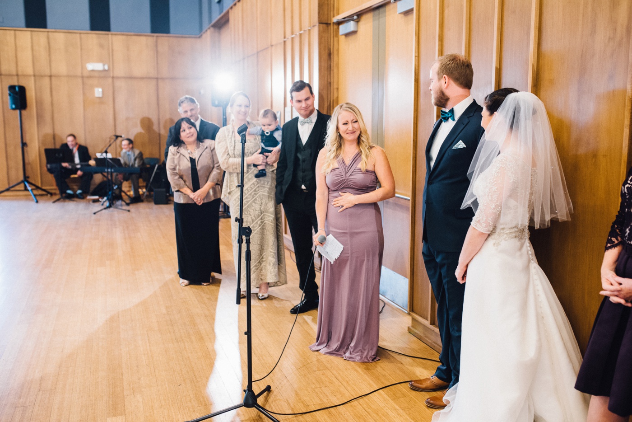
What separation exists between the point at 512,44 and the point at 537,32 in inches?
7.9

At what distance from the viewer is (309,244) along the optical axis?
434cm

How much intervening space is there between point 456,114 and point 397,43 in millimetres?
1778

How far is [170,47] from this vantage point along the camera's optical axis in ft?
39.8

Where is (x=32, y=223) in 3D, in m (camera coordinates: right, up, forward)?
(-4.39, -0.20, 8.12)

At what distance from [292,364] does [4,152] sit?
1076 cm

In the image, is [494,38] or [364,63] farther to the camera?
[364,63]

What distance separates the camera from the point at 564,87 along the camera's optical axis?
7.92 ft

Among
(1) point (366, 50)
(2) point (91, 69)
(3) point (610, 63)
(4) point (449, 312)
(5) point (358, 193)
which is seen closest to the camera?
(3) point (610, 63)

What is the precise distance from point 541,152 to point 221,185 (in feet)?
15.0

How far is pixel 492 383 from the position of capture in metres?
2.34

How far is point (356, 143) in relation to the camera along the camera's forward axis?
3404mm

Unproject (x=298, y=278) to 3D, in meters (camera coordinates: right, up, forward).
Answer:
(-0.18, -0.69, 5.40)

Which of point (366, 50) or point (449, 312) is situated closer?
point (449, 312)

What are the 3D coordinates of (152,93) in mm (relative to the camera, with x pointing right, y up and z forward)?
(-3794, 2716, 12148)

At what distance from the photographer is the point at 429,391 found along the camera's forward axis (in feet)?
9.67

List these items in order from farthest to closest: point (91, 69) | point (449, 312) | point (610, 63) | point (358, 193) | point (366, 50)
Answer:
1. point (91, 69)
2. point (366, 50)
3. point (358, 193)
4. point (449, 312)
5. point (610, 63)

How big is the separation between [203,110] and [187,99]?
23.7 ft

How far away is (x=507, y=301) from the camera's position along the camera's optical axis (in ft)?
7.66

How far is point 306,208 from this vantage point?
13.6 ft

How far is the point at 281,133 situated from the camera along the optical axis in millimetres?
4480

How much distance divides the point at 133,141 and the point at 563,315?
37.2 ft

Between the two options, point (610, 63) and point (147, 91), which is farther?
point (147, 91)
